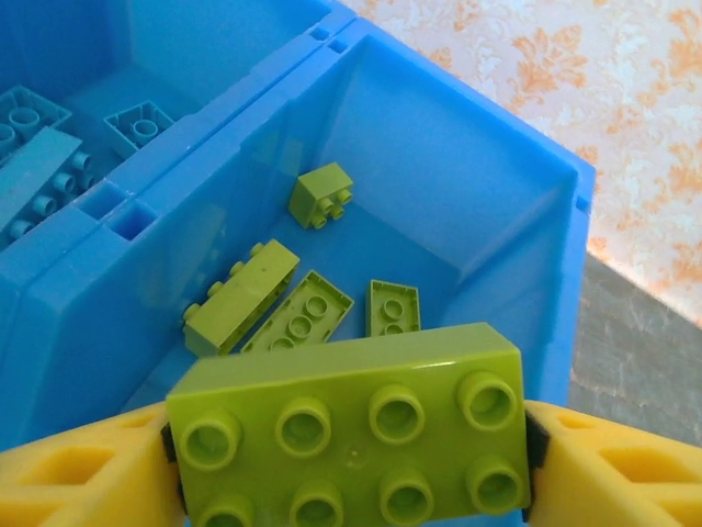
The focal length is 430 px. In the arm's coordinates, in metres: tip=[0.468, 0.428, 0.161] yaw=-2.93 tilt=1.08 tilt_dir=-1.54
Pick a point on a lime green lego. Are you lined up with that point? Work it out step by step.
Lime green lego: pixel (351, 434)
Going straight down, the gripper lands at: (357, 421)
Offset right in the picture ≈ -0.007 m
Offset up in the picture ≈ -0.007 m
Picture right, in the arm's axes = (cos(yaw), sin(yaw)) = (cos(-2.93), sin(-2.93)) = (-0.978, -0.210)
Picture up, in the arm's axes = (-sin(yaw), cos(yaw)) = (0.210, -0.978)
Move = offset right * picture right + offset up * picture up = -0.007 * (-0.978, -0.210) + (-0.007) * (0.210, -0.978) = (0.005, 0.008) m
Goal = tip + move = (0.468, 0.428) + (0.005, 0.008) = (0.473, 0.436) m
Length of the move = sqrt(0.005^2 + 0.008^2) = 0.009 m
Lined up (within 0.02 m)? 0.009 < 0.02, so yes
